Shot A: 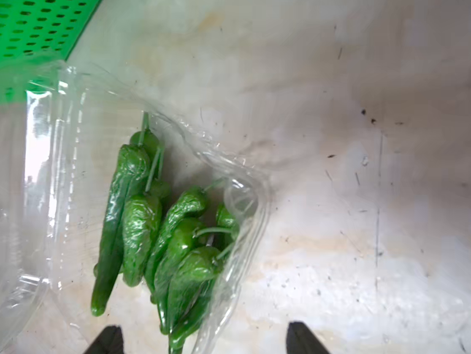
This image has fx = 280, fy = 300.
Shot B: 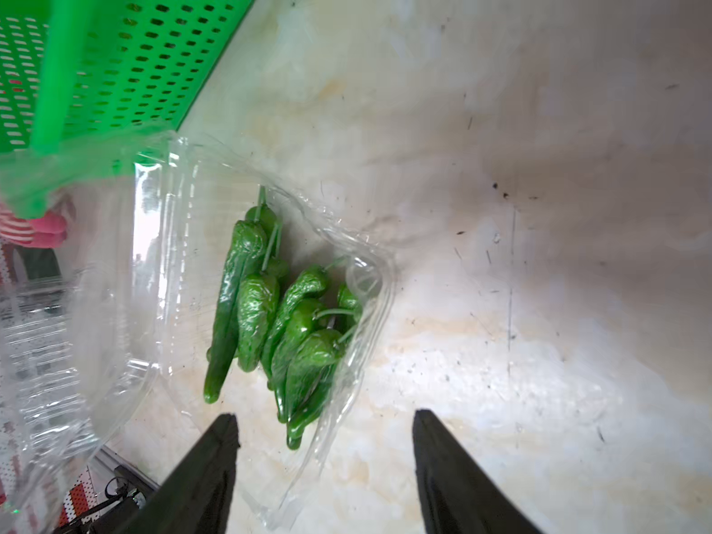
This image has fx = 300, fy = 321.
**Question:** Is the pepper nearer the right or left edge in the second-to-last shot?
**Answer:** left

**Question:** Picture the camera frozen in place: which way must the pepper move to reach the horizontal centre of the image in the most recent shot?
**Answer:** right

